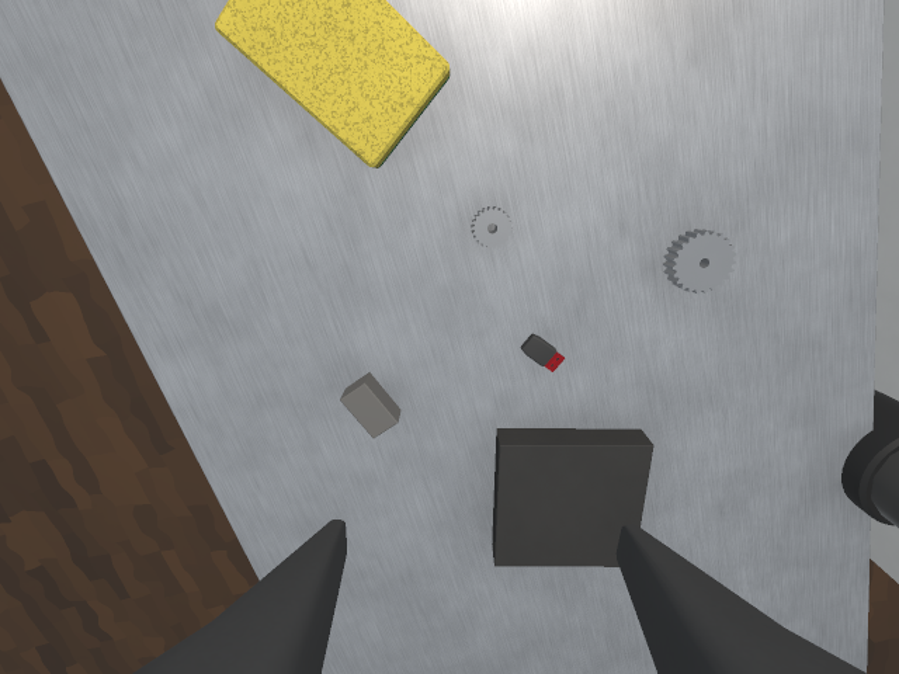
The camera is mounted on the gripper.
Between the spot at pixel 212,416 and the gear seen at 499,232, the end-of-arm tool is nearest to the gear seen at 499,232.
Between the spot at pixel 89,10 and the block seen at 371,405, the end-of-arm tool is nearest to the block seen at 371,405.
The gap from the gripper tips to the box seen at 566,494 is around 28.0 centimetres.
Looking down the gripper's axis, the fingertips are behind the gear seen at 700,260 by 22.6 centimetres.
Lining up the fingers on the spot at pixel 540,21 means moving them 5.0 centimetres right and 14.8 centimetres up.
